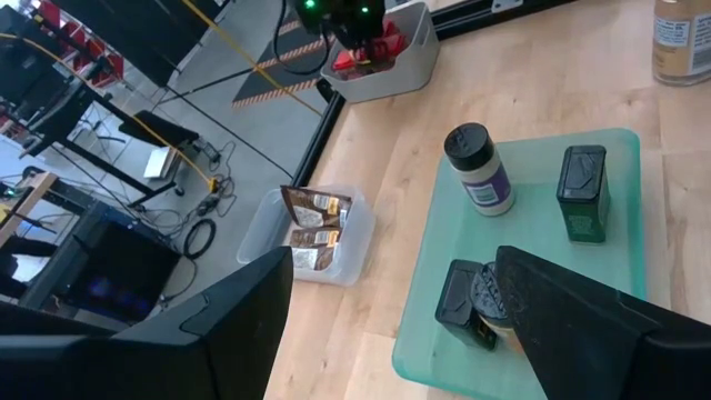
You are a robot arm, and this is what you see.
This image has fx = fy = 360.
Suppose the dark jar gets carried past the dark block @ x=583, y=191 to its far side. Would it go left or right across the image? right
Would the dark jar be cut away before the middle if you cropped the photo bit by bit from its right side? yes
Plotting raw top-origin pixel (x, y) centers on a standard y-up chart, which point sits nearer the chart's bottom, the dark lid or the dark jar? the dark lid
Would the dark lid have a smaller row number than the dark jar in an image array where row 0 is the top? yes
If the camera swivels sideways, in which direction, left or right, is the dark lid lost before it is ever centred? left
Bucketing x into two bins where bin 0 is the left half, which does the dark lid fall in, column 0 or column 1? column 1
